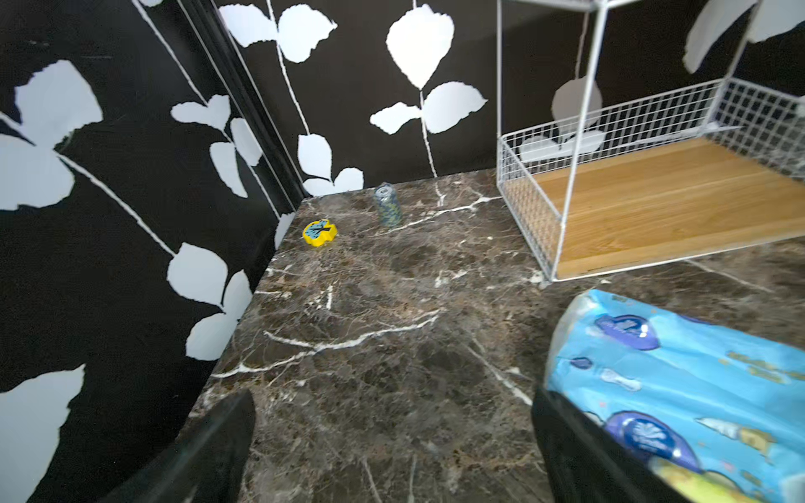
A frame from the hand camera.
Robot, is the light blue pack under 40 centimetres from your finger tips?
Yes.
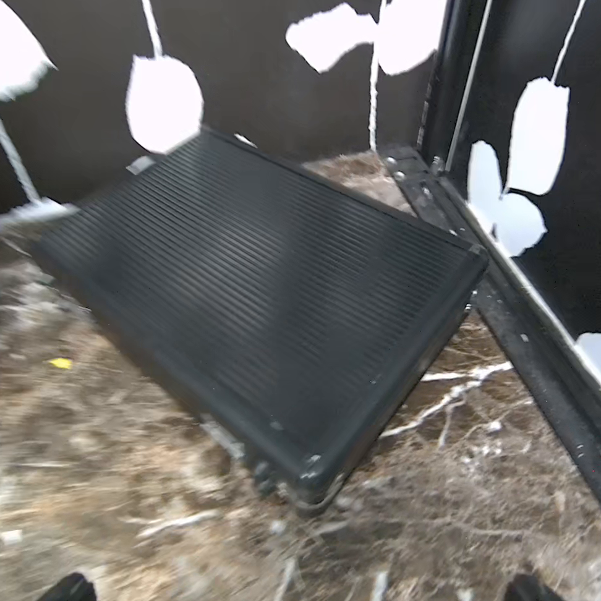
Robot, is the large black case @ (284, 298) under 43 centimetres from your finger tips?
Yes.
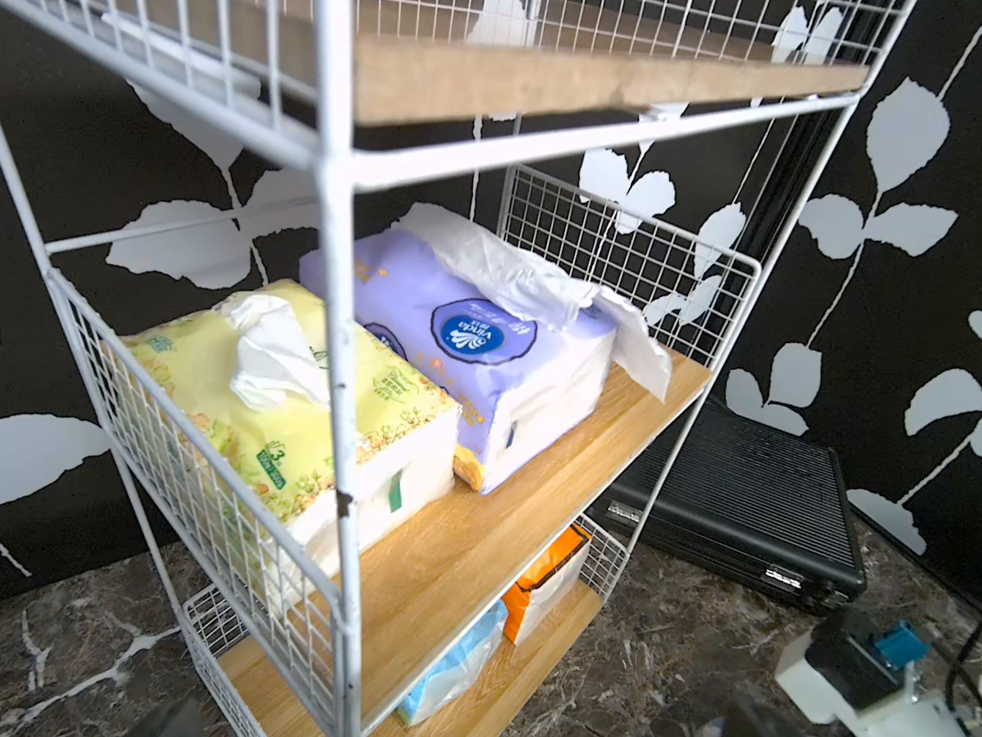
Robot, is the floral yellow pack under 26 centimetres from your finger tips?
Yes.
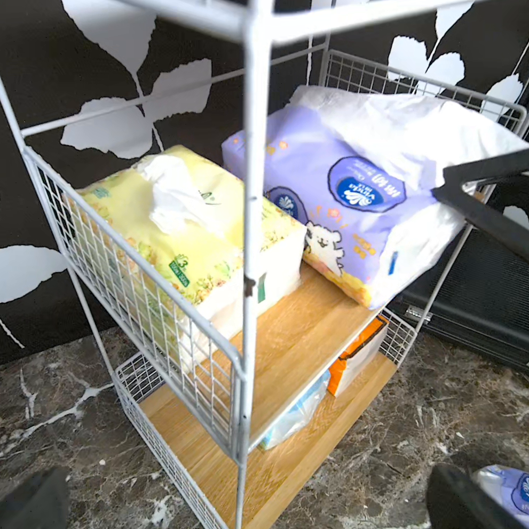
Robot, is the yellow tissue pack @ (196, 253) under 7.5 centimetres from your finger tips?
No.
